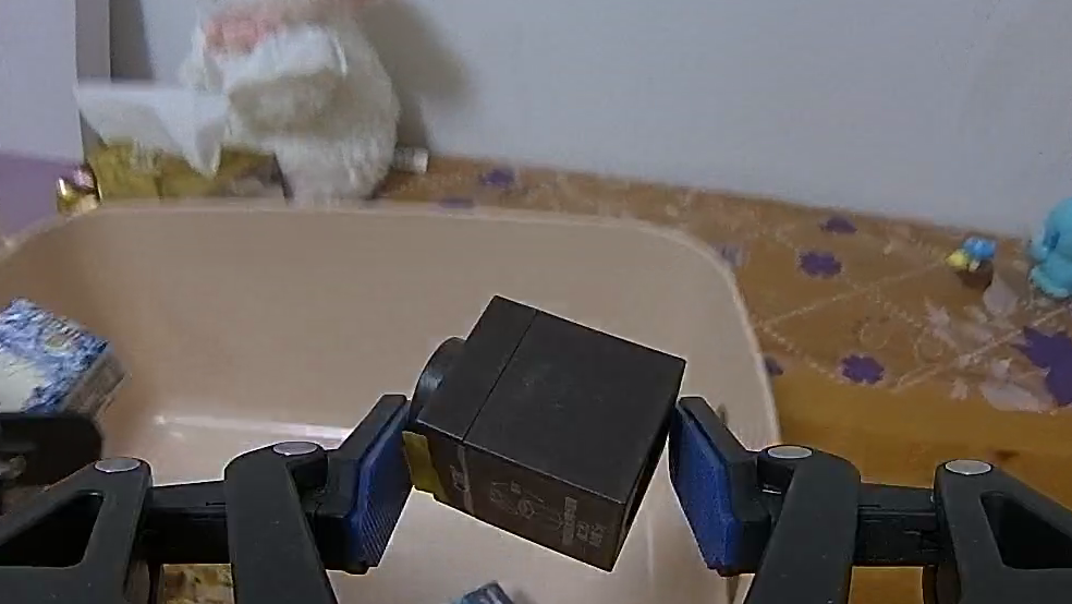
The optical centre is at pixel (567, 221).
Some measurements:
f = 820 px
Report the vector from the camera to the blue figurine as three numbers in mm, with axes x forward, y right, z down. [427, 317, 14]
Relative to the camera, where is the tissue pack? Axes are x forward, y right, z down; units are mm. [178, -136, 37]
